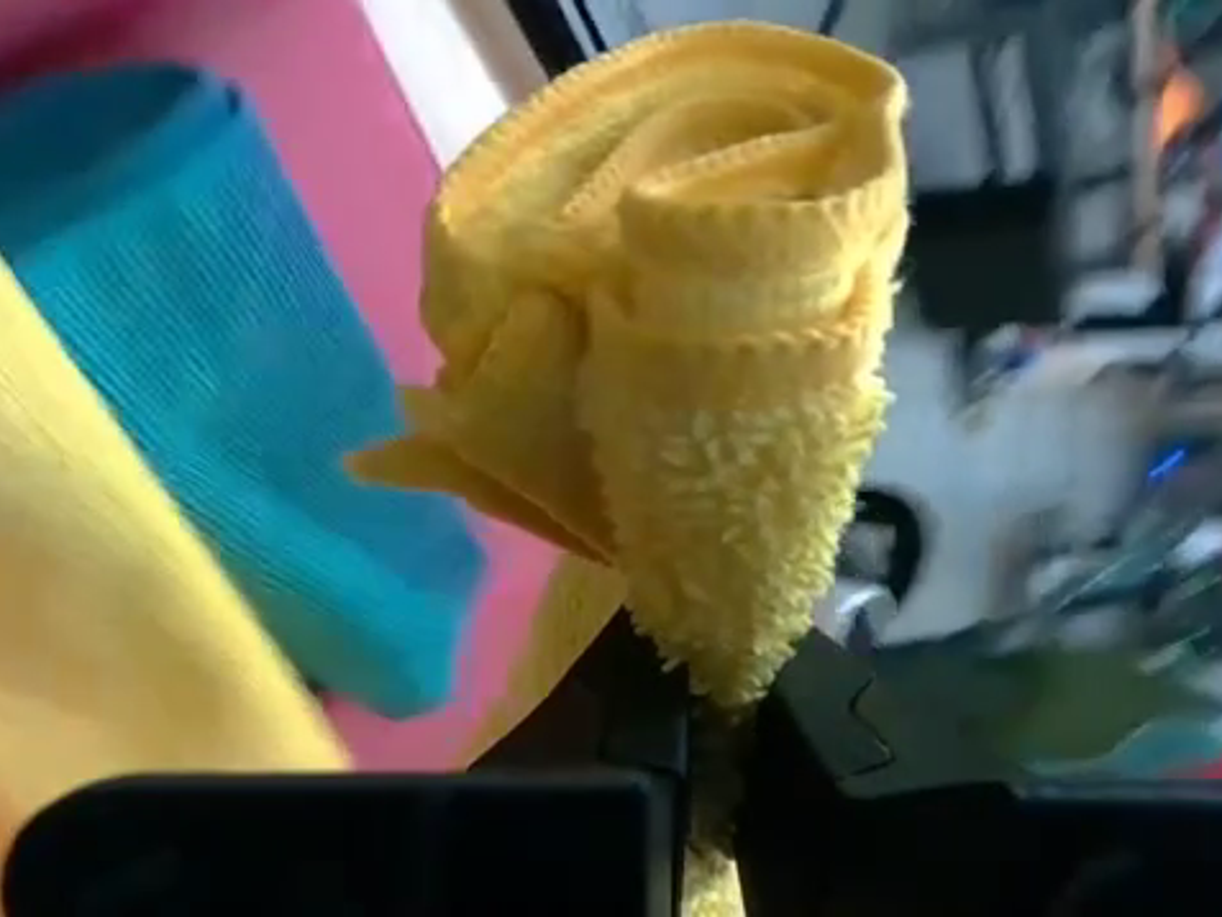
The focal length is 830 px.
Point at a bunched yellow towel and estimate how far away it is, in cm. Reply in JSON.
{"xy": [682, 334], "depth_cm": 7.3}
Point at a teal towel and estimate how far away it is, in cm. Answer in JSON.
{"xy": [195, 334], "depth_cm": 16.8}
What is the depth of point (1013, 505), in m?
3.843
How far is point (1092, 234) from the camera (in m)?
3.331
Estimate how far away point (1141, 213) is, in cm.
321.3
